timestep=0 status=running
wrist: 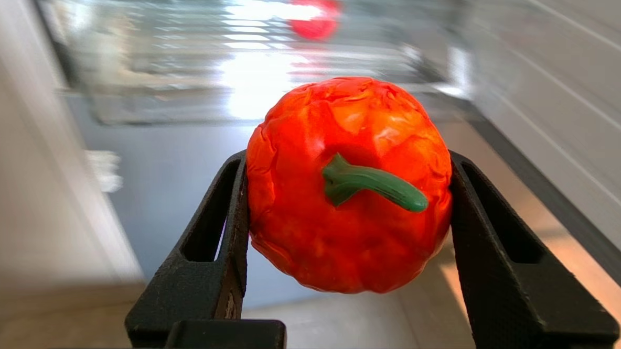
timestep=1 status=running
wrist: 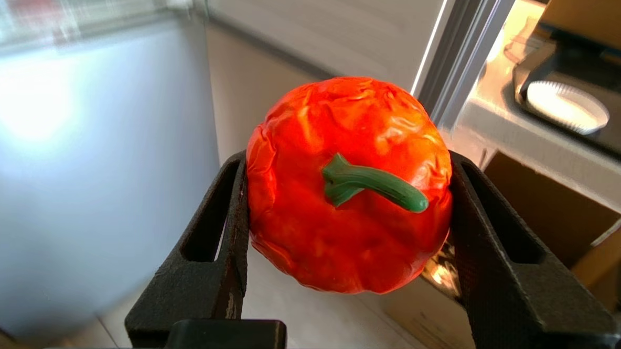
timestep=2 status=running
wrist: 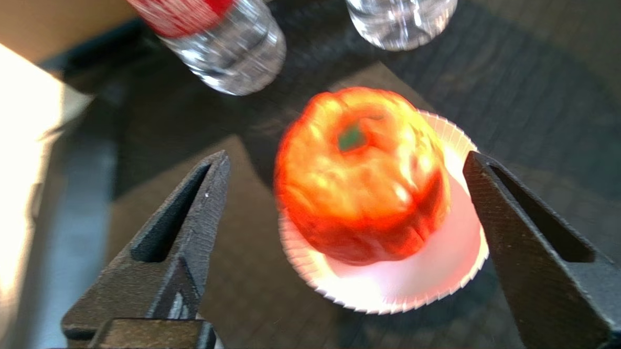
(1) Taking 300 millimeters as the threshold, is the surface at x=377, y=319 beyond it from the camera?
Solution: no
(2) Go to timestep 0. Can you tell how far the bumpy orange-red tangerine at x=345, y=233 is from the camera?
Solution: 94 millimeters
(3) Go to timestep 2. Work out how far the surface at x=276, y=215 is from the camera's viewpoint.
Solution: 199 millimeters
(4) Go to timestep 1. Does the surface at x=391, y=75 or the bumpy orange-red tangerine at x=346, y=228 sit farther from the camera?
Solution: the surface at x=391, y=75
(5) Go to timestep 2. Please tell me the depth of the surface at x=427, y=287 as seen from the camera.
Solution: 138 millimeters
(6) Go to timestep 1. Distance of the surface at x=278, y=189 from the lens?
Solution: 99 millimeters
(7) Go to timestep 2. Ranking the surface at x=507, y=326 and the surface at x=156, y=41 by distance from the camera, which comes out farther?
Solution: the surface at x=156, y=41
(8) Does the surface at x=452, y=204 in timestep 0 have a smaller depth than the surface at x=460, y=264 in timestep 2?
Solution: yes
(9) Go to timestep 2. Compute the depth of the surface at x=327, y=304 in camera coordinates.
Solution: 170 millimeters
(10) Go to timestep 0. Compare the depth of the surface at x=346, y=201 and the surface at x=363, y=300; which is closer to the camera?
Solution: the surface at x=346, y=201
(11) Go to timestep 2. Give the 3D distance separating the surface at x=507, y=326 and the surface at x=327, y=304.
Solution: 80 millimeters
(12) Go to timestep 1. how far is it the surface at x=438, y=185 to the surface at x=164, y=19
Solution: 630 millimeters
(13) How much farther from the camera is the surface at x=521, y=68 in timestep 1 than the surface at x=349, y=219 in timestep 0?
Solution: 436 millimeters
